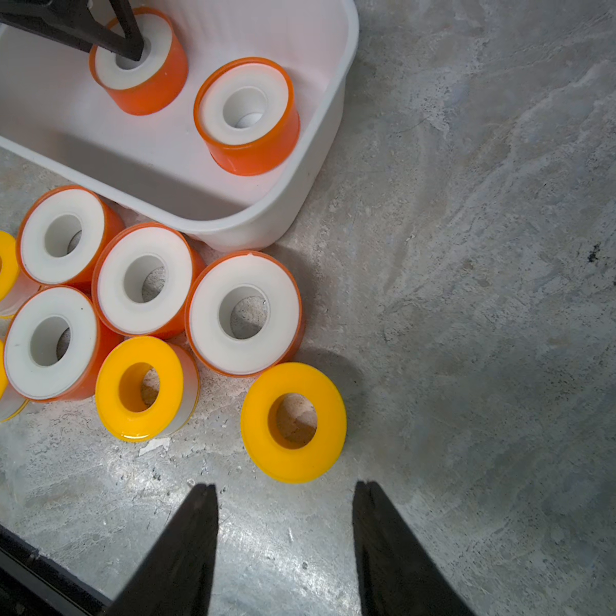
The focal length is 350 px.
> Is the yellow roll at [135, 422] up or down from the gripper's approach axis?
It's down in the gripper's frame.
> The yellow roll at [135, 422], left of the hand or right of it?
Easy: left.
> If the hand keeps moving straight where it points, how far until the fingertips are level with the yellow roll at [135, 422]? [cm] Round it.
Approximately 9 cm.
